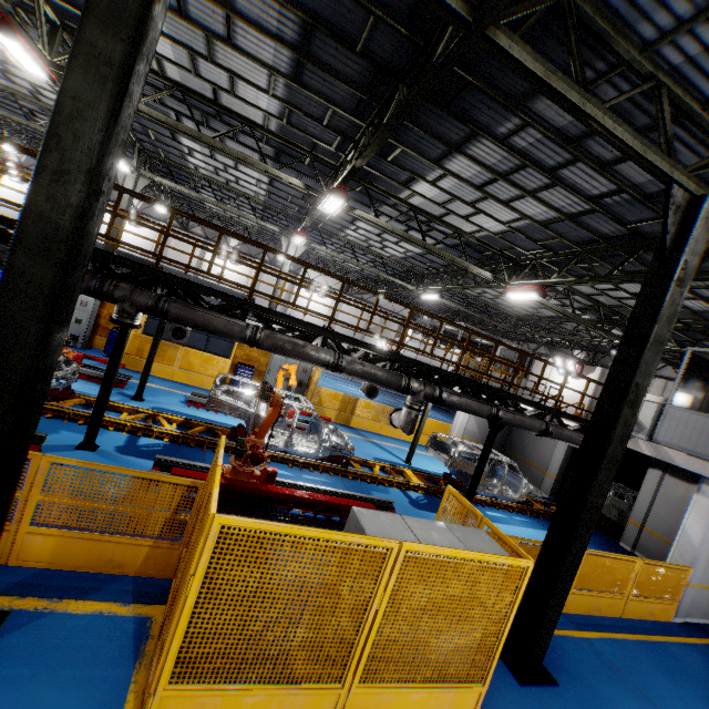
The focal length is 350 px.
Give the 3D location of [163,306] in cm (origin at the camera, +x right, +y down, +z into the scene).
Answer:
(-391, -99, 725)

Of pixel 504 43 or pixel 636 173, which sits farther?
pixel 636 173

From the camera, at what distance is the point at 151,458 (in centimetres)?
824

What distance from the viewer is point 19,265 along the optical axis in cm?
304

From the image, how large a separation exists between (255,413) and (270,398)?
203 centimetres

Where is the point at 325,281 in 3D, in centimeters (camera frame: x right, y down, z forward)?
(-286, -706, 3450)

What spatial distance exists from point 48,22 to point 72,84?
9713mm

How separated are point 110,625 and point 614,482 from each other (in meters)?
19.9

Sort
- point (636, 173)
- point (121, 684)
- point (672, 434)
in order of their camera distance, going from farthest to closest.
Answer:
point (672, 434)
point (636, 173)
point (121, 684)

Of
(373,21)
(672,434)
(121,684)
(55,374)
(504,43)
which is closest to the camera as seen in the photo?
(121,684)

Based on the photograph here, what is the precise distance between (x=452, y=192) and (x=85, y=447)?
1132 cm

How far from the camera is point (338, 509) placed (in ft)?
27.2

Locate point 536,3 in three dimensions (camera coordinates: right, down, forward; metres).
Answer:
(2.21, -4.26, 4.31)

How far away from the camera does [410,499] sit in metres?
11.2

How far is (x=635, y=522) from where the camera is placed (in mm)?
13617

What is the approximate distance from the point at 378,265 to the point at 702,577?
19492 millimetres

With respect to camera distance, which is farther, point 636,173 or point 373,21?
point 636,173

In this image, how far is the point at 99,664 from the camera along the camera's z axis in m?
3.79

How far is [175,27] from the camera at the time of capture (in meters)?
7.56

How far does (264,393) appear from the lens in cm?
801

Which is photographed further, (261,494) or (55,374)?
(55,374)

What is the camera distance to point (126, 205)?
1594 centimetres

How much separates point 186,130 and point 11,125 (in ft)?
62.9
